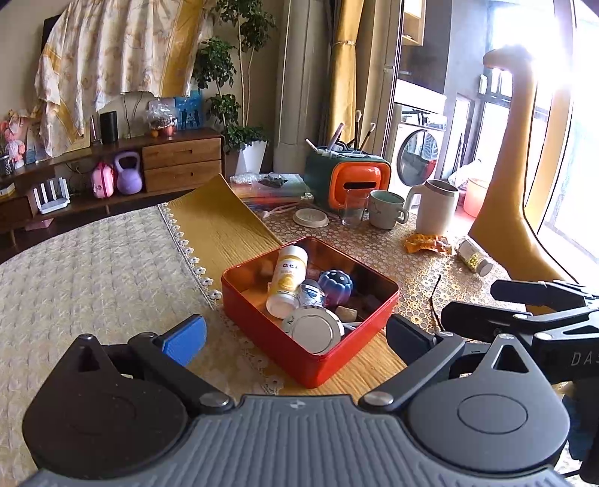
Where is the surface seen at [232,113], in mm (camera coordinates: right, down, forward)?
(-429, -907, 1689)

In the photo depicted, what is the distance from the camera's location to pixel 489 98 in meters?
2.012

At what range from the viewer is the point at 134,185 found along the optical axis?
147.7 centimetres

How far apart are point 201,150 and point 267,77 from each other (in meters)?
0.689

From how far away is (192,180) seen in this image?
164.5 centimetres

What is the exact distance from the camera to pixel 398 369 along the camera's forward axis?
1.056 feet

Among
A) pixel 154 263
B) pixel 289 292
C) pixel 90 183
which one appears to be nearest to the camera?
pixel 289 292

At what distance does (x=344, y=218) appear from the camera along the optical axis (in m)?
0.652

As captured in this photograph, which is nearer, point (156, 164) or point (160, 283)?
point (160, 283)

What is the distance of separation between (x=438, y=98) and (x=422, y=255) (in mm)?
1961

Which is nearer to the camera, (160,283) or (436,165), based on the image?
(160,283)

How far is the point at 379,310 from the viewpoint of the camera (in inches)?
13.03

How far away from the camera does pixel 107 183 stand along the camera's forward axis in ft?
4.575

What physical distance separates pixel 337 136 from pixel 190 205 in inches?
16.16

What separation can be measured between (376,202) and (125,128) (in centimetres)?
180.3

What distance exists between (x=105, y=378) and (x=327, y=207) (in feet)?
2.145

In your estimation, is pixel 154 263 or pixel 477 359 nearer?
pixel 477 359

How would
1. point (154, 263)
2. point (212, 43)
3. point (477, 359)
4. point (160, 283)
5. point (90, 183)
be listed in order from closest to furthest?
point (477, 359), point (160, 283), point (154, 263), point (212, 43), point (90, 183)

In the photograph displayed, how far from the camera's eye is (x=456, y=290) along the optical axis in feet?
1.557

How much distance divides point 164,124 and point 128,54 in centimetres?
56.5

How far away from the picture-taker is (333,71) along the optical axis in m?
1.432

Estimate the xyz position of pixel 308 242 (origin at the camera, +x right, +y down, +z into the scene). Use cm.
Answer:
(2.0, -1.2, 46.6)

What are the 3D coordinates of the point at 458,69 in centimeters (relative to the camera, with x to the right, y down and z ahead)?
(141.4, -158.0, 177.5)
